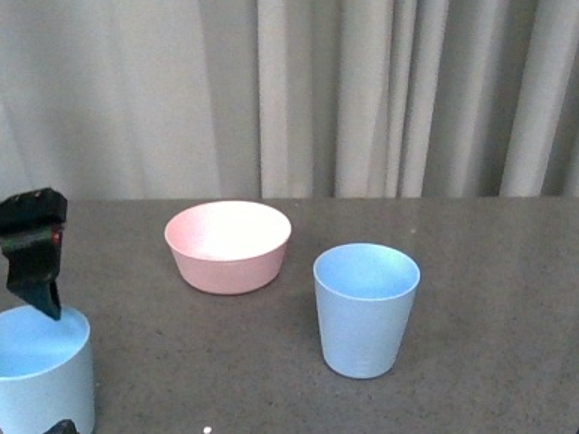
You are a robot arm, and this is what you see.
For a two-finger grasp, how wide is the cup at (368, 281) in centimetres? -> Maybe 6.5 centimeters.
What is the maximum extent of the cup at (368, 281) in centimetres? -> It's about 10.4 centimeters long.
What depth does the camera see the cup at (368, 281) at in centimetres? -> I'd say 47.4 centimeters.
